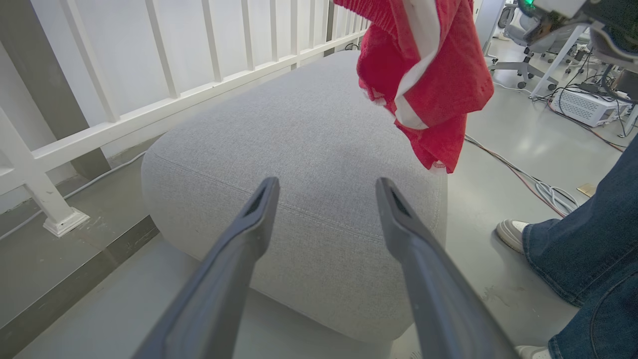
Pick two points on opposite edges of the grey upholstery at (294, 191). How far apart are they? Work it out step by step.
Real size ≈ 54.8 cm
Edge pixels: (228, 100), (399, 335)
Size in pixels = √((399 − 228)² + (335 − 100)²) = 291 px
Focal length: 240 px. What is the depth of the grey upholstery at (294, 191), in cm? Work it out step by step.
Distance from the camera = focal length × real size ÷ size in pixels = 240 × 54.8 ÷ 291 = 45.2 cm
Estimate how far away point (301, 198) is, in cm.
34.5
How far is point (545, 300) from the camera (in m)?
0.575
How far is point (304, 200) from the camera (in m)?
0.343
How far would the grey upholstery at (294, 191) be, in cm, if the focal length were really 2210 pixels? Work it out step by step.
Distance from the camera = focal length × real size ÷ size in pixels = 2210 × 54.8 ÷ 291 = 416.2 cm
